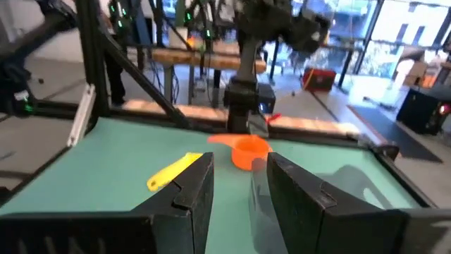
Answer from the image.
Measure the gap from the fingertips to the orange plastic cup at (251, 148). Report lengths in inches. Just the number. -> 15.6
